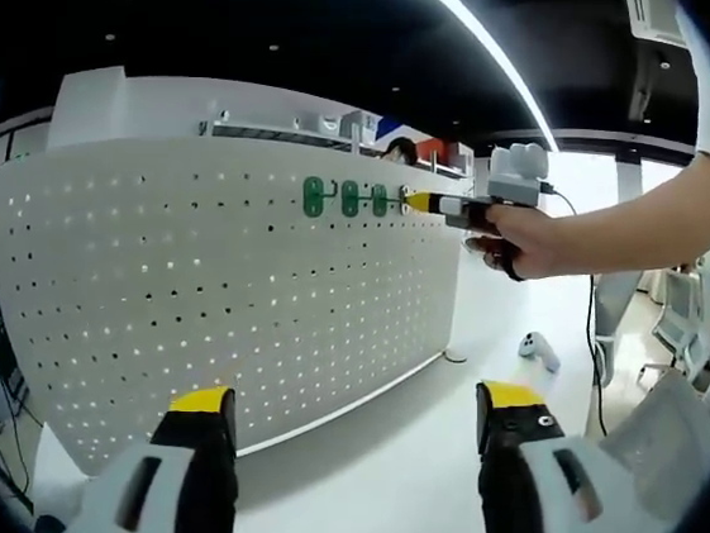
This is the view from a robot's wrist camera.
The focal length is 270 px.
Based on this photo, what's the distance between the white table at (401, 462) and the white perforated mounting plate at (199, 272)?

~32.4 centimetres

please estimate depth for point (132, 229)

~16.9 centimetres

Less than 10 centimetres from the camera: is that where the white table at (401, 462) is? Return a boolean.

false

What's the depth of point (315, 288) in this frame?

~30.7 centimetres

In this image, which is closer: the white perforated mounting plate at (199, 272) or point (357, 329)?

the white perforated mounting plate at (199, 272)

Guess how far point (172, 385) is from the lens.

~20.7 centimetres

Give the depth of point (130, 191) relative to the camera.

~16.1 centimetres

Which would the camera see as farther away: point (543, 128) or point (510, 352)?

point (543, 128)

